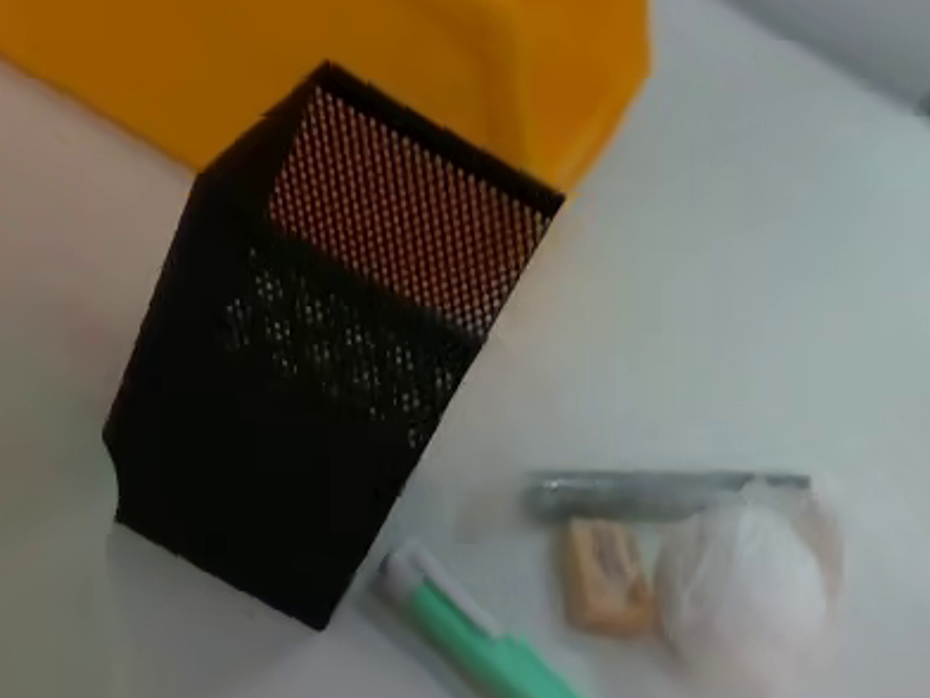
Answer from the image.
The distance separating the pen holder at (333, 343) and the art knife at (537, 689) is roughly twelve centimetres.
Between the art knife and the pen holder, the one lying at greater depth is the art knife.
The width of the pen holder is seven centimetres.
